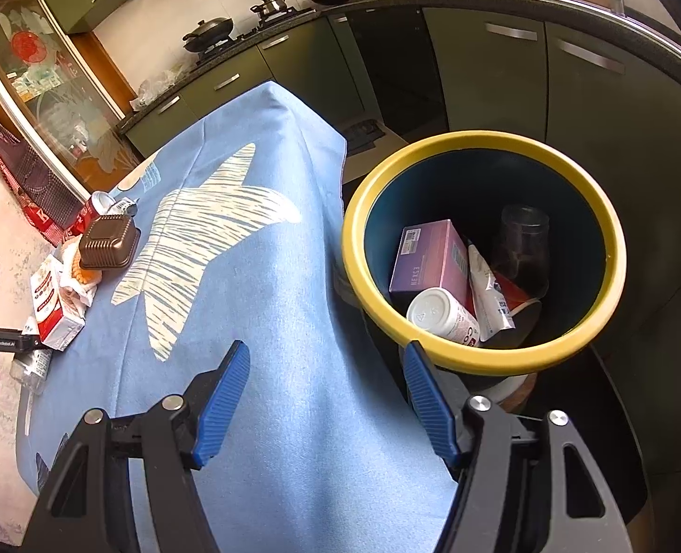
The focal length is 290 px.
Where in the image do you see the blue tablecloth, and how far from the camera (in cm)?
(245, 296), 16.2 cm

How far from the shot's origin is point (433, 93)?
770 mm

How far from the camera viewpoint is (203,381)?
8.4 centimetres

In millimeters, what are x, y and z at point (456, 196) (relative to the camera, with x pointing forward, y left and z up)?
(292, -129, 87)

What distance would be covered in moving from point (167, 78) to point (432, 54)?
62.52 inches

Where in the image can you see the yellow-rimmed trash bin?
[611,230]

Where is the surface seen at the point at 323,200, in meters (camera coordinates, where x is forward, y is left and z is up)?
(0.316, 0.018, 0.086)

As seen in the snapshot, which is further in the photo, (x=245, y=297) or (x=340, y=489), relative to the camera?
(x=245, y=297)

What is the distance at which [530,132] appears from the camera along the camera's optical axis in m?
0.48

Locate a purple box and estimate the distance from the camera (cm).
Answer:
(428, 253), 26.4 cm

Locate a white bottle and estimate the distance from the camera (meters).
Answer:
(442, 314), 0.216 meters

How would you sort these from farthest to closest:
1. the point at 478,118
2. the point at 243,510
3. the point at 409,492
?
the point at 478,118, the point at 409,492, the point at 243,510

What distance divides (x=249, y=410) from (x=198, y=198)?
0.735 feet

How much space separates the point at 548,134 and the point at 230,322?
647 mm

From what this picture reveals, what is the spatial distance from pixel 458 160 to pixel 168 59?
6.828ft

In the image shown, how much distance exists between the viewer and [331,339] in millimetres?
175

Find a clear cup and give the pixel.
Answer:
(524, 239)

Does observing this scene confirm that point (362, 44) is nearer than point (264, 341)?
No

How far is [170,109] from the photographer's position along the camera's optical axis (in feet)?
3.81

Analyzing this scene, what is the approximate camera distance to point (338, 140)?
15.72 inches

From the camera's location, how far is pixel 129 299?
0.690 ft

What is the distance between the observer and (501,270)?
0.28 m
